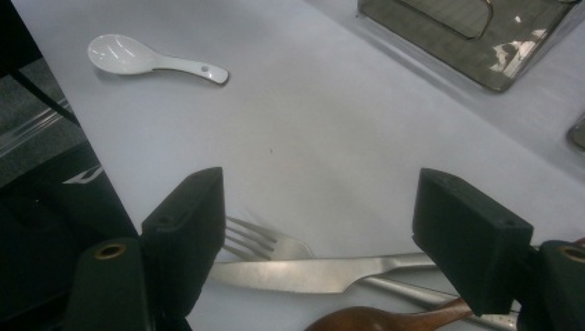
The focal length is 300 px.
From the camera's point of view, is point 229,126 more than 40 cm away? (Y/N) N
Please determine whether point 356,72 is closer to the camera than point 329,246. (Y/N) N
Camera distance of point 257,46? 28.0 cm
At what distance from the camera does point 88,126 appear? 26.0 cm
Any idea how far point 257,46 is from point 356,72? 9.7 cm
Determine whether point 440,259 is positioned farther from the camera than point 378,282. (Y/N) N
